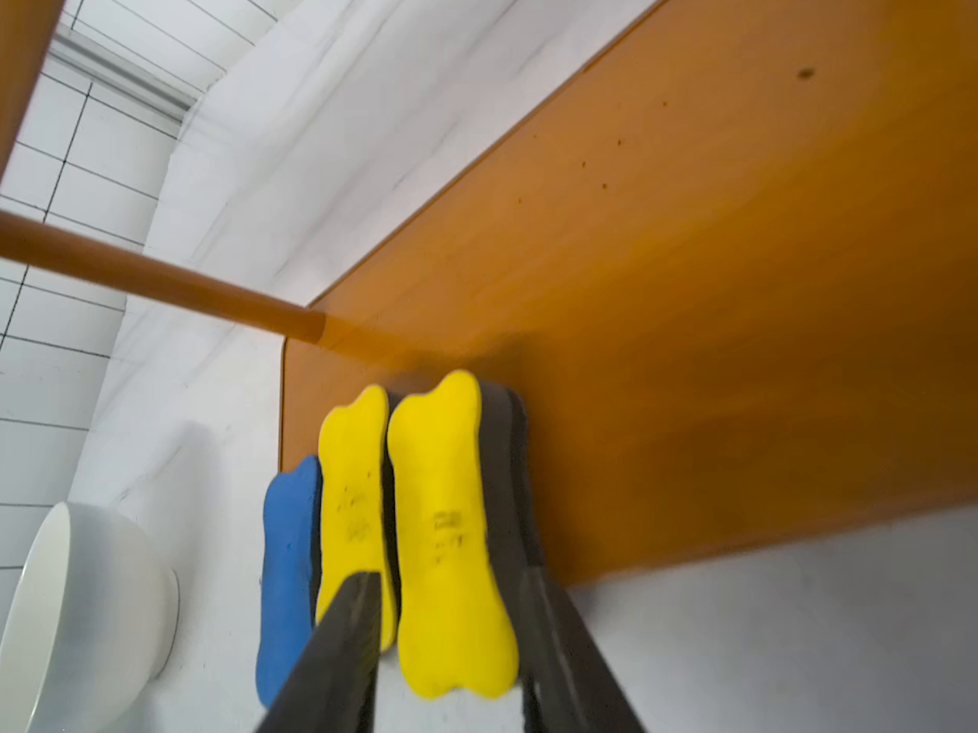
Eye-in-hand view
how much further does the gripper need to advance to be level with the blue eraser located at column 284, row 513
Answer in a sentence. In the pointing direction, the distance still to close between the jaws and the blue eraser located at column 284, row 513 is 0.073 meters.
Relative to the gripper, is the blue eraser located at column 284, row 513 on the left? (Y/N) Y.
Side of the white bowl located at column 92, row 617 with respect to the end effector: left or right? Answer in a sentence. The lateral correction needed for the white bowl located at column 92, row 617 is to the left.
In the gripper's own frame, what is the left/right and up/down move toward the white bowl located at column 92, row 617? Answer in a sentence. Aligning the claw with the white bowl located at column 92, row 617 in the tool frame takes 0.168 meters left and 0.145 meters down.
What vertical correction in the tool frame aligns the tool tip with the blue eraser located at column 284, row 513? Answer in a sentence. The gripper's vertical error to the blue eraser located at column 284, row 513, expressed in its own frame, is 0.059 meters down.
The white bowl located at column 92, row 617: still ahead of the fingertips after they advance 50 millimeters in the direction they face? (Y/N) Y.
